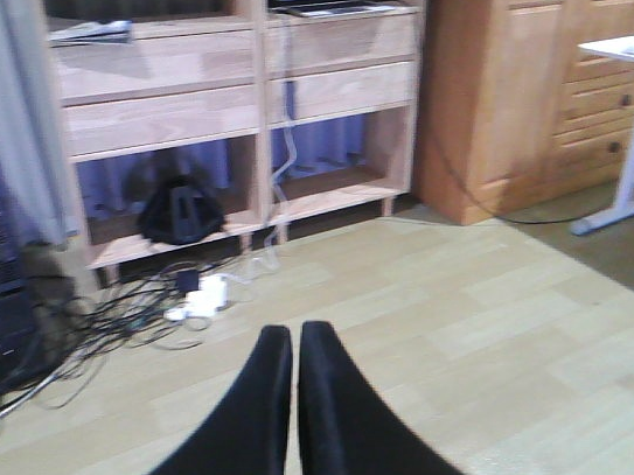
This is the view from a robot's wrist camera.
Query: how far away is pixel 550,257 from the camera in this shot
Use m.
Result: I'd estimate 1.96 m.
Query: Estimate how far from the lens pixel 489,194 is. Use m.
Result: I'd say 2.15 m.
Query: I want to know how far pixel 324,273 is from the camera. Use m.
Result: Depth: 1.86 m.
